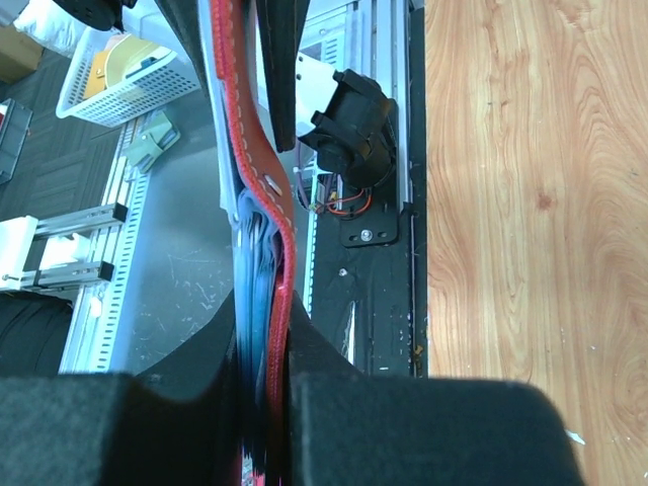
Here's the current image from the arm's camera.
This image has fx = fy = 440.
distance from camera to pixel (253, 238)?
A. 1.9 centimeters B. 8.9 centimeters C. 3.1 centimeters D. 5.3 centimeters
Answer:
B
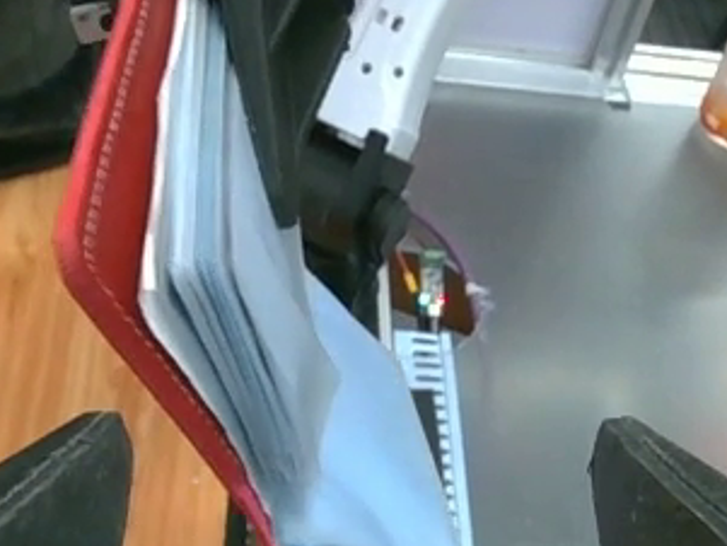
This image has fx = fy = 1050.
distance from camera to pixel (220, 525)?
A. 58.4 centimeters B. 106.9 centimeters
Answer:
A
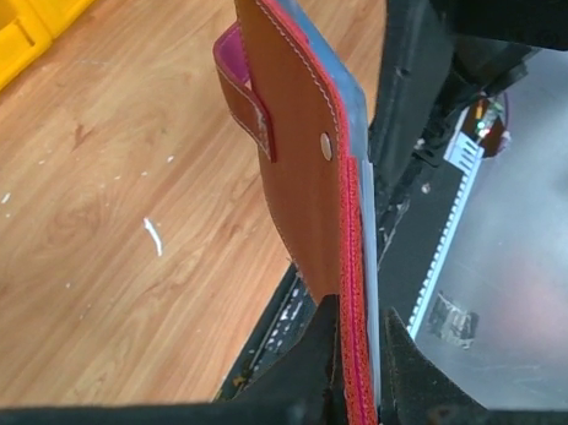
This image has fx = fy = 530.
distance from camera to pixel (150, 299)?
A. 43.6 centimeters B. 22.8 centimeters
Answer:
A
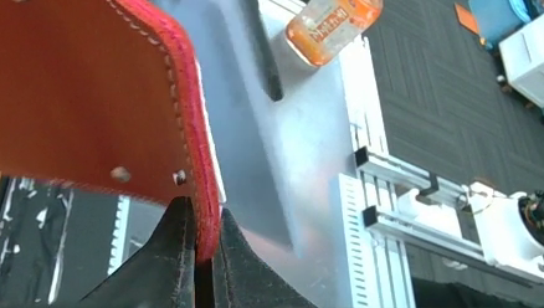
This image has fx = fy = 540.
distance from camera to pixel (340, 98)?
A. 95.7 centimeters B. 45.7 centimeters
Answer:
A
